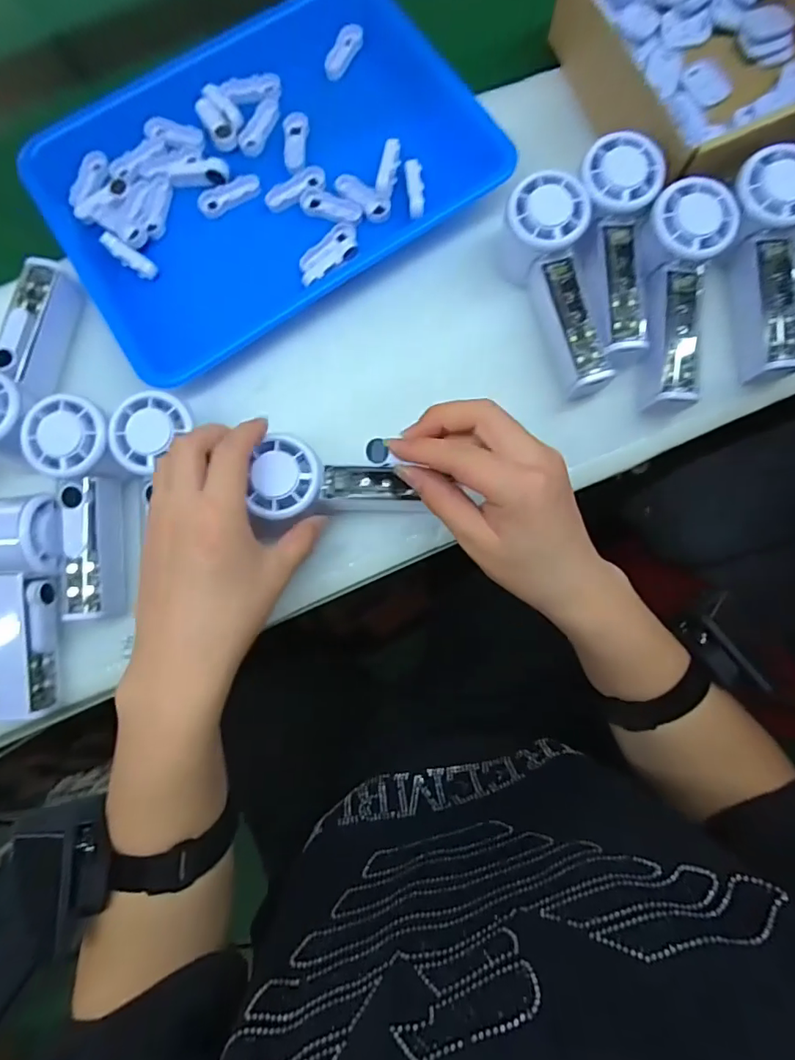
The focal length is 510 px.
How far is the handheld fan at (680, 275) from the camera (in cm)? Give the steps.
Edge pixels: (702, 177), (645, 411)
Actual size ≈ 17.0 cm
Apparent size = √((702 − 645)² + (411 − 177)²) = 241 px
Depth = focal length × actual size / apparent size = 510 × 17.0 / 241 = 36.0 cm
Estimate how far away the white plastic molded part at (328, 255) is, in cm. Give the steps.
Edge pixels: (301, 280), (356, 228)
Actual size ≈ 5.9 cm
Apparent size = √((356 − 301)² + (280 − 228)²) = 76 px
Depth = focal length × actual size / apparent size = 510 × 5.9 / 76 = 39.6 cm
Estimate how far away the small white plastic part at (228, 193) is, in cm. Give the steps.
Edge pixels: (199, 210), (259, 179)
Actual size ≈ 5.5 cm
Apparent size = √((259 − 199)² + (210 − 179)²) = 68 px
Depth = focal length × actual size / apparent size = 510 × 5.5 / 68 = 41.2 cm
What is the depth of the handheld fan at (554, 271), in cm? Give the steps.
Edge pixels: (540, 171), (573, 400)
Actual size ≈ 16.9 cm
Apparent size = √((573 − 540)² + (400 − 171)²) = 231 px
Depth = focal length × actual size / apparent size = 510 × 16.9 / 231 = 37.3 cm
